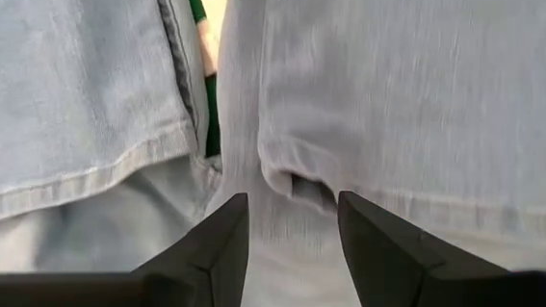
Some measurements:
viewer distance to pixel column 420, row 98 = 6 inches.
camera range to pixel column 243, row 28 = 6 inches.
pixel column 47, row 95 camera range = 6 inches.
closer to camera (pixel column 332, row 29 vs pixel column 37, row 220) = Pixel column 332, row 29.
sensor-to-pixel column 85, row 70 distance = 6 inches.
